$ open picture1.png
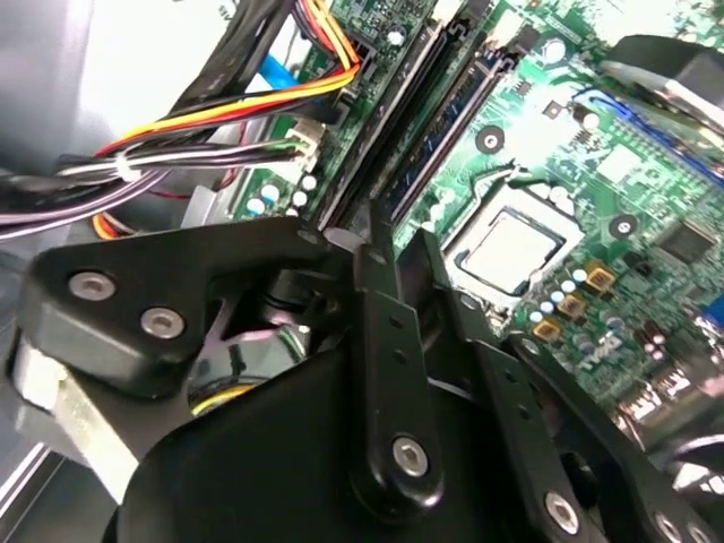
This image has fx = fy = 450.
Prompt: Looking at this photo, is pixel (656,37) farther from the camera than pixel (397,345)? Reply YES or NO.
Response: YES

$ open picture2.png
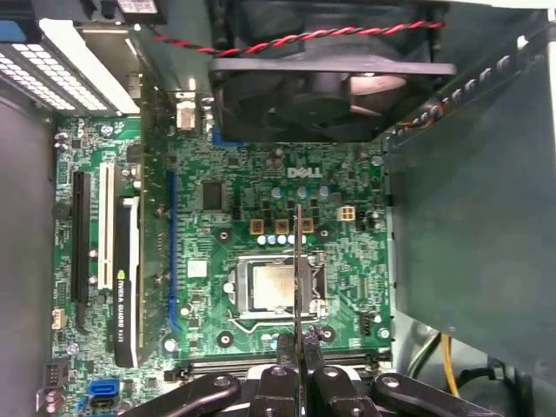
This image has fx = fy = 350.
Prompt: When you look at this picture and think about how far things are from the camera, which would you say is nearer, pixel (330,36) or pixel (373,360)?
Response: pixel (330,36)

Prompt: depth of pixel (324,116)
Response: 17.2 cm

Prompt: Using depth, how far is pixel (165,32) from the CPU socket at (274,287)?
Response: 17.4 cm

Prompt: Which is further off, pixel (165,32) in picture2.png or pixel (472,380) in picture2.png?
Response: pixel (472,380) in picture2.png

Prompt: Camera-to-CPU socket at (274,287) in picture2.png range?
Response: 25.0 cm

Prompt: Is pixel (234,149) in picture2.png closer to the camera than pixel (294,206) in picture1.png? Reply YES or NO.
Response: NO

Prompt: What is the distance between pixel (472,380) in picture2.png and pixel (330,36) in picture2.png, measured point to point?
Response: 28.7 cm

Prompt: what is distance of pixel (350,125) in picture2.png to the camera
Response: 19.1 cm

